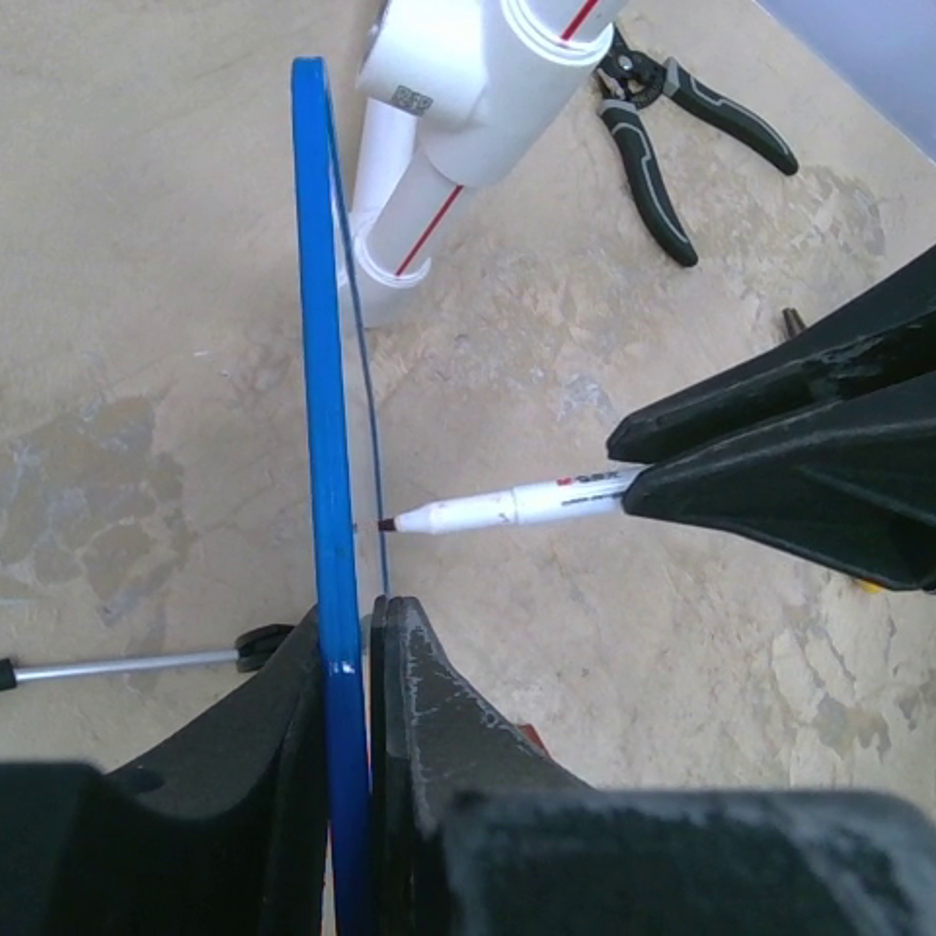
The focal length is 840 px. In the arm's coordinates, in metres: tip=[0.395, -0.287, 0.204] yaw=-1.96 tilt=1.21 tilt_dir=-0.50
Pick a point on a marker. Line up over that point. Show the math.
Marker: pixel (582, 496)
Going straight down, the gripper lands at: (241, 702)
Offset right in the picture ≈ 0.056 m
Offset up in the picture ≈ 0.035 m
Picture right, in the arm's axes = (cos(yaw), sin(yaw)) = (cos(-1.96), sin(-1.96)) = (-0.379, -0.925)
Picture up, in the arm's axes = (-sin(yaw), cos(yaw)) = (0.925, -0.379)
Move = offset right × picture right + offset up × picture up = 0.056 × (-0.379, -0.925) + 0.035 × (0.925, -0.379) = (0.011, -0.065) m
Goal = tip + move = (0.395, -0.287) + (0.011, -0.065) = (0.406, -0.352) m
Distance to move = √(0.011² + (-0.065)²) = 0.066 m
Already lined up (within 0.02 m)? 0.066 ≥ 0.02, so no
